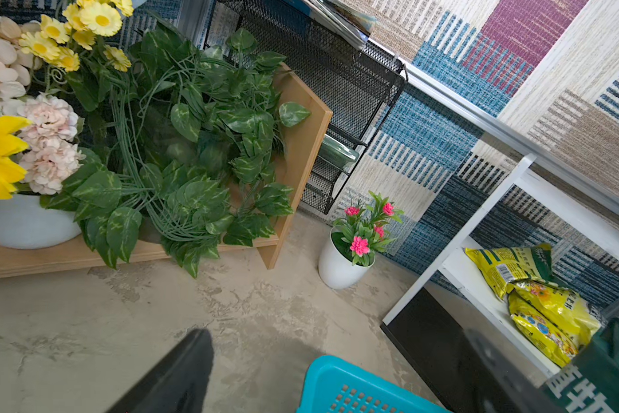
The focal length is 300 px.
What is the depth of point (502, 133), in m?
0.61
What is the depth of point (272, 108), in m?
0.43
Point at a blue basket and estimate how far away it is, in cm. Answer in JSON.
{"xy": [356, 411], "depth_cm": 33.7}
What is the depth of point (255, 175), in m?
0.39
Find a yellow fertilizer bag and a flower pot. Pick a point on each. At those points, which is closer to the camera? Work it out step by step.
Yellow fertilizer bag: at (506, 264), depth ≈ 49.6 cm
Flower pot: at (341, 274), depth ≈ 55.0 cm
Depths: 49.6 < 55.0
Closer: yellow fertilizer bag
